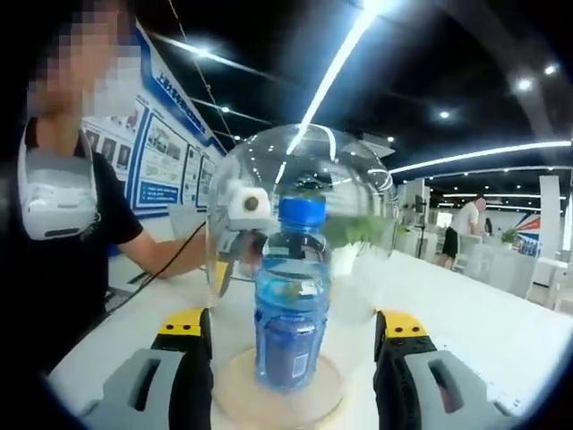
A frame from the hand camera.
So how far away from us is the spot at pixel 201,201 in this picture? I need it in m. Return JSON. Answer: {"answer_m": 3.78}
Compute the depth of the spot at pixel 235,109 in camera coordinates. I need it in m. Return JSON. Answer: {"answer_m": 3.25}
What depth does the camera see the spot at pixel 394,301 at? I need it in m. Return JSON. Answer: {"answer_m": 0.43}
